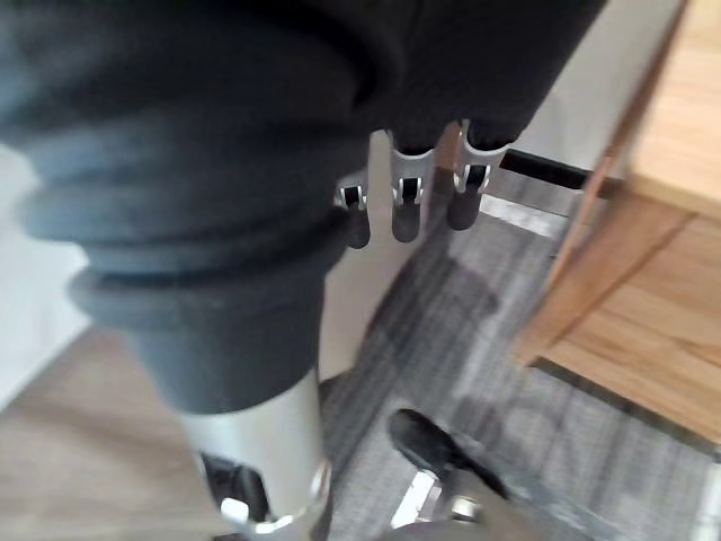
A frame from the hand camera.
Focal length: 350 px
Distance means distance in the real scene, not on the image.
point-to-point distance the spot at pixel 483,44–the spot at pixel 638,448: 0.67 metres
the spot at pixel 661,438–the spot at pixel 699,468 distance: 0.06 metres
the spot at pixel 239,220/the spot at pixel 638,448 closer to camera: the spot at pixel 239,220
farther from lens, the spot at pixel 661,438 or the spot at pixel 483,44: the spot at pixel 661,438
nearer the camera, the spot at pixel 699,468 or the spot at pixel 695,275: the spot at pixel 695,275
